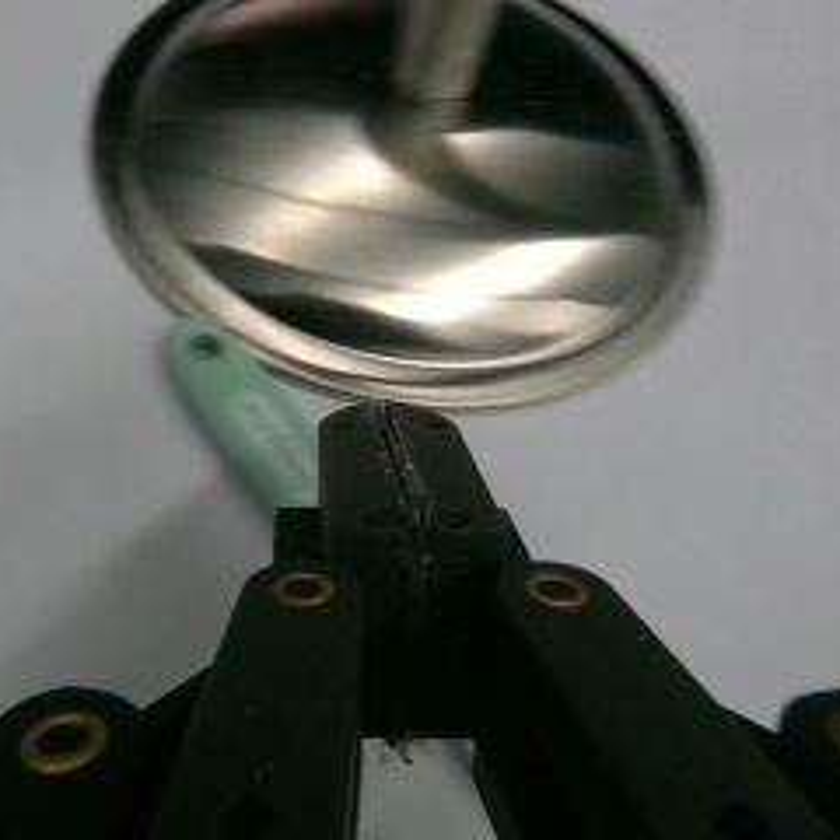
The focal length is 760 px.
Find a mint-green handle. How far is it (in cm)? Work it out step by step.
Location: (246, 411)
Edge pixels: (212, 439), (283, 382)
Size in pixels = sqrt((283 - 212)^2 + (439 - 382)^2) = 91 px
True size ≈ 1.8 cm
Depth = focal length * true size / size in pixels = 760 * 1.8 / 91 = 15.0 cm
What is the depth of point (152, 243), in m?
0.16
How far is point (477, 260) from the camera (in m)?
0.17
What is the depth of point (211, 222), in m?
0.16
